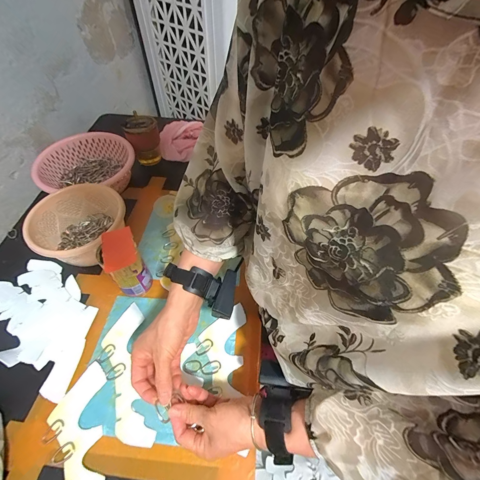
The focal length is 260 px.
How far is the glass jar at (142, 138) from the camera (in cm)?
70.5
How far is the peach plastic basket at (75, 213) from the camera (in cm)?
53.2
